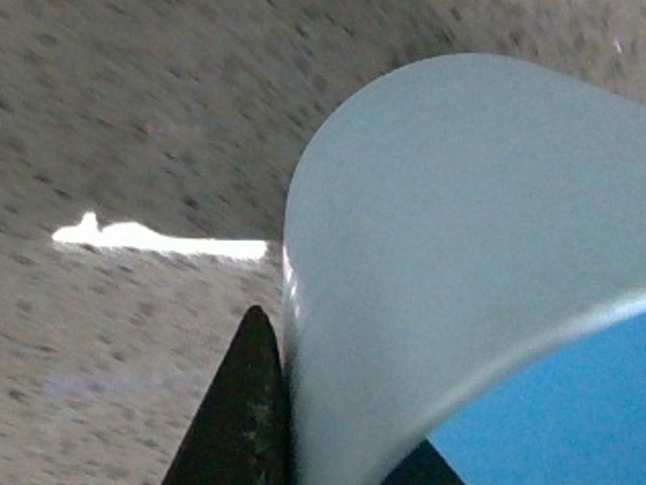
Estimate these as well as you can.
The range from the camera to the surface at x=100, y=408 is seventeen centimetres.
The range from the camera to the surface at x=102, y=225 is sixteen centimetres.
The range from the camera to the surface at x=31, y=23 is fourteen centimetres.
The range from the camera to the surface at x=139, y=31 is fifteen centimetres.
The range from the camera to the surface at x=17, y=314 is sixteen centimetres.
